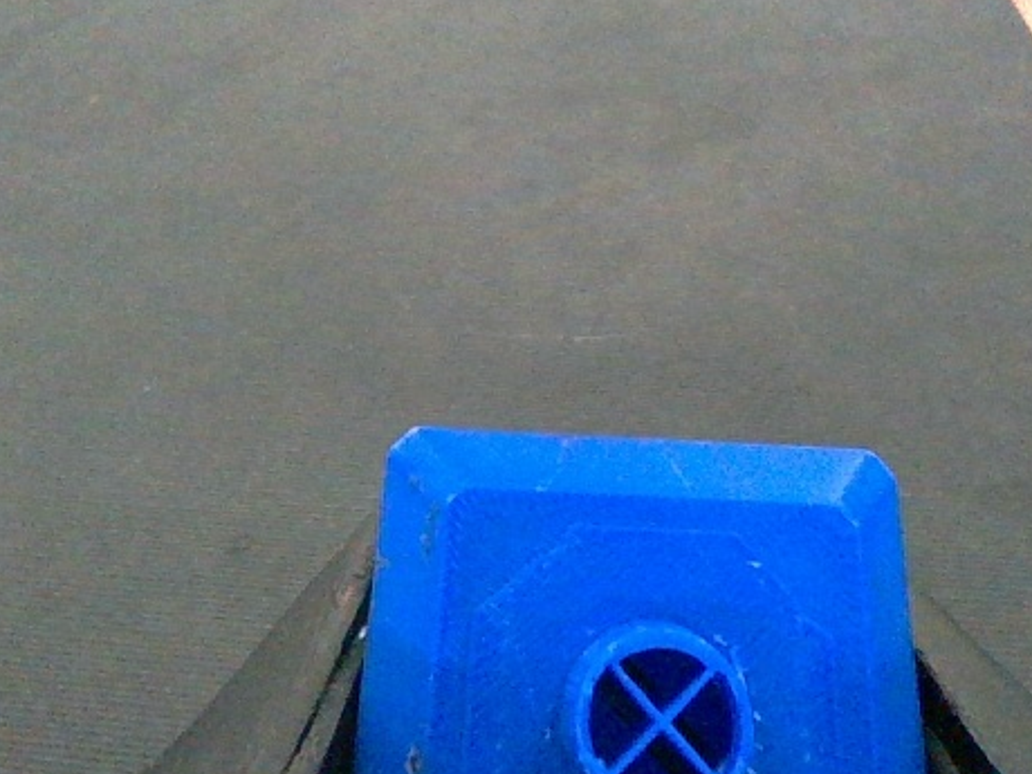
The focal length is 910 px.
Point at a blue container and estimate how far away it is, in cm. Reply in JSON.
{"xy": [647, 638], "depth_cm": 6.7}
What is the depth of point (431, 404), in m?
0.376
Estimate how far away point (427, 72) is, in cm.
59.6
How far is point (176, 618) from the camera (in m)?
0.310
